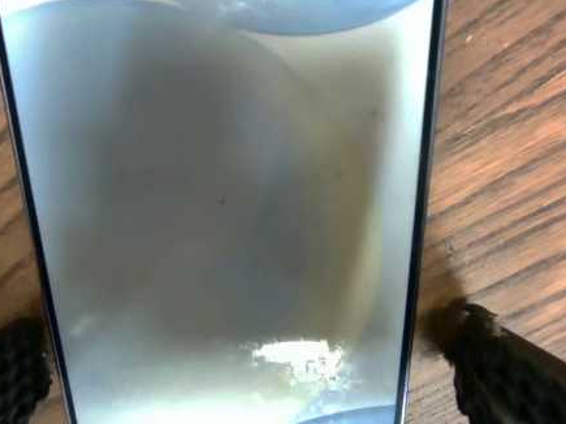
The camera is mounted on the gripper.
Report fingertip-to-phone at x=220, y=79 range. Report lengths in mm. 57mm
